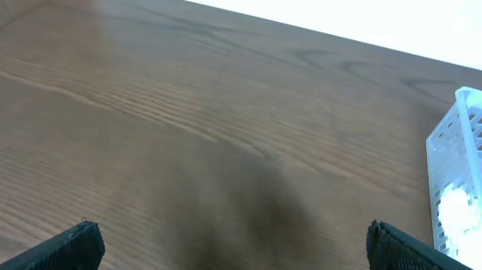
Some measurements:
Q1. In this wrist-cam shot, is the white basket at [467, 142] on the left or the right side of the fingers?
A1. right

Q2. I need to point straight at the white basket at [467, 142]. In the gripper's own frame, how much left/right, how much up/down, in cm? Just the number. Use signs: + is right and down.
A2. 24.6, 6.1

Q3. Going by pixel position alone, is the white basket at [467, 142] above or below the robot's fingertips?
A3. above

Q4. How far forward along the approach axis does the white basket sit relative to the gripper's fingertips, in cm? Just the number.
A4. 19.0

